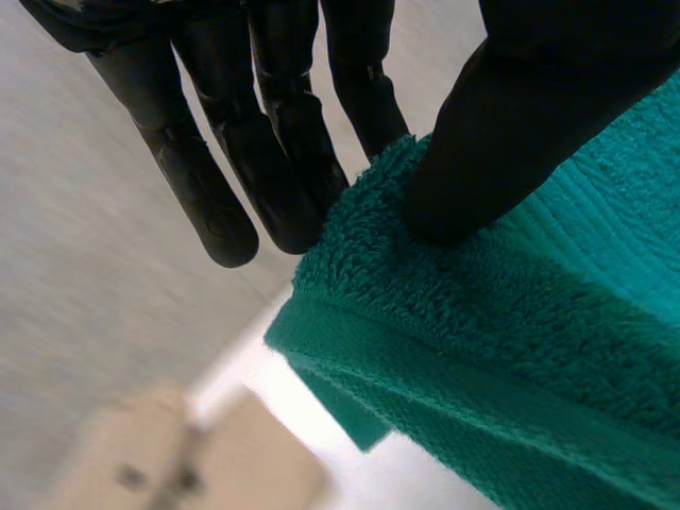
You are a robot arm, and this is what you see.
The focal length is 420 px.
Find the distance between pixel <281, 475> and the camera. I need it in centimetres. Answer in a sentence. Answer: Pixel <281, 475> lies at roughly 32.8 centimetres from the camera.
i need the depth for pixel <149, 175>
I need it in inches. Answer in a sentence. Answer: Pixel <149, 175> sits 25.0 inches from the camera.
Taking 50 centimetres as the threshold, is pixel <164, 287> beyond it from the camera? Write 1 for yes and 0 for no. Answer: 1
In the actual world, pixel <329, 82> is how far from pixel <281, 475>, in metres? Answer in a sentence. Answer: Going straight from pixel <329, 82> to pixel <281, 475> covers 0.680 metres.
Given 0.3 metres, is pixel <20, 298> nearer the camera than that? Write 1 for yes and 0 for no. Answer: 0
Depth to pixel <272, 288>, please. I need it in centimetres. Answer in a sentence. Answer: The range from the camera to pixel <272, 288> is 72.8 centimetres.
